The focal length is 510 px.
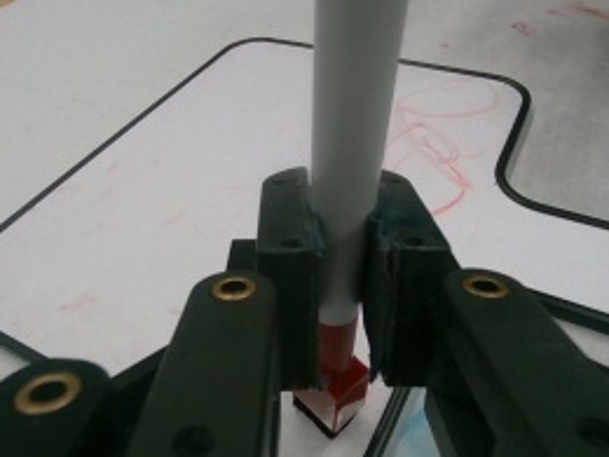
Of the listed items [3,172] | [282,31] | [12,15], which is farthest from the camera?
[12,15]

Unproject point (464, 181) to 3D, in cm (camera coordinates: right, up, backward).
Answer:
(5.9, 1.7, -18.9)

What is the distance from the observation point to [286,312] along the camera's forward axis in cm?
8.0

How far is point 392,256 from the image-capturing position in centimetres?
8.0

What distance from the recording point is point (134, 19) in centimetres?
33.6

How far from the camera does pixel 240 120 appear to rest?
0.761 feet

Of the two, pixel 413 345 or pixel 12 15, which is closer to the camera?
pixel 413 345

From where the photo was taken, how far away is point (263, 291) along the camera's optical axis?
7.3cm

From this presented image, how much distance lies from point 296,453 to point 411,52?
0.723 ft

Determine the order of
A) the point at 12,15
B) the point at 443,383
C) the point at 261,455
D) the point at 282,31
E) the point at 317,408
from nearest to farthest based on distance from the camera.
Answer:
the point at 261,455, the point at 443,383, the point at 317,408, the point at 282,31, the point at 12,15

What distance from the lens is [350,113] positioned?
7.9cm

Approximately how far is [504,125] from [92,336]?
0.176 m

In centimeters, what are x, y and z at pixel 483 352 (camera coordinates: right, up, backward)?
(2.2, -1.5, -6.1)

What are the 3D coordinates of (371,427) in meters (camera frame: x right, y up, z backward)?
(0.017, -0.050, -0.127)

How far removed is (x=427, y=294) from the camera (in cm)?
8.0

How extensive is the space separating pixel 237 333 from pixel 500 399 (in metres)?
0.032

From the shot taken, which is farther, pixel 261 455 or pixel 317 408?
pixel 317 408

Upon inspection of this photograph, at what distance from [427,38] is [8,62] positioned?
246 mm

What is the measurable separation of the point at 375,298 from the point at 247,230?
0.098 meters

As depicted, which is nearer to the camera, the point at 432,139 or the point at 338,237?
the point at 338,237

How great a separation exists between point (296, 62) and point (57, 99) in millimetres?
126

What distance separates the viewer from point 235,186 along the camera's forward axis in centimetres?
19.8

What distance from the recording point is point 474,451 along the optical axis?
0.224 feet
